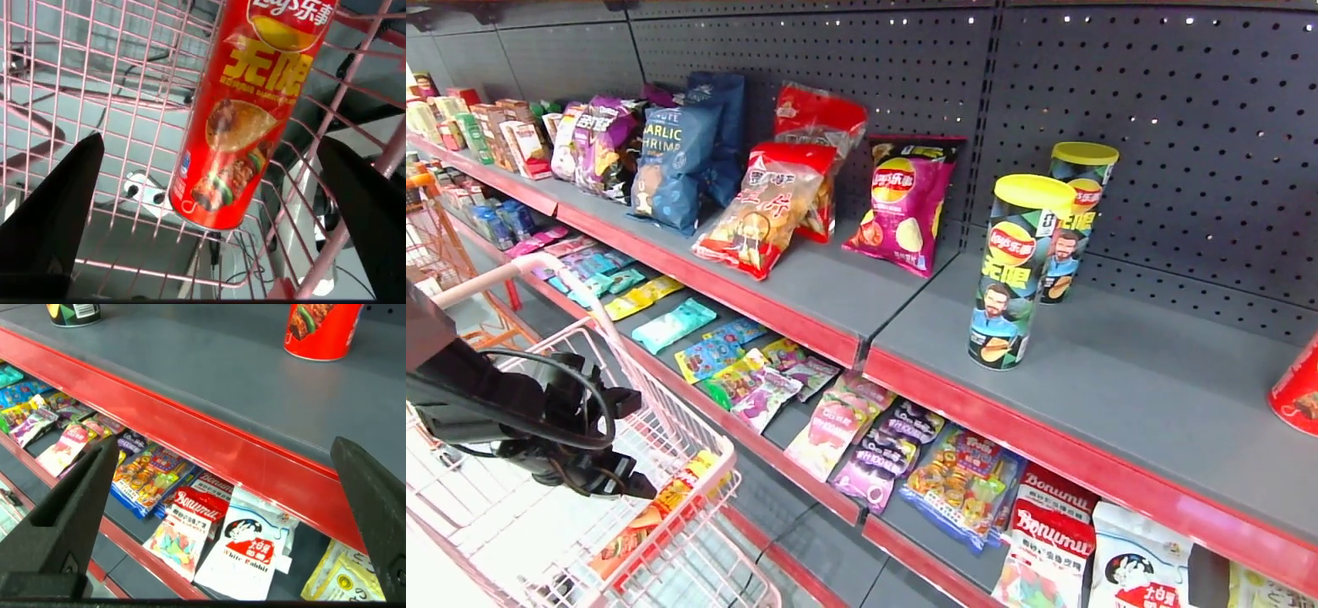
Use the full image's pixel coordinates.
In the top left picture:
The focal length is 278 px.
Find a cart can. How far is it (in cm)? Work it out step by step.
Position in the image: (247, 126)
Opposite edges: (201, 86), (287, 120)
Size in the image = sqrt((287 - 201)^2 + (120 - 86)^2) = 92 px
Actual size ≈ 6.2 cm
Distance = focal length * actual size / size in the image = 278 * 6.2 / 92 = 18.7 cm
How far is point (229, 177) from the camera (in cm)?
19.8
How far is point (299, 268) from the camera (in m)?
0.83
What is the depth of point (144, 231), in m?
1.10
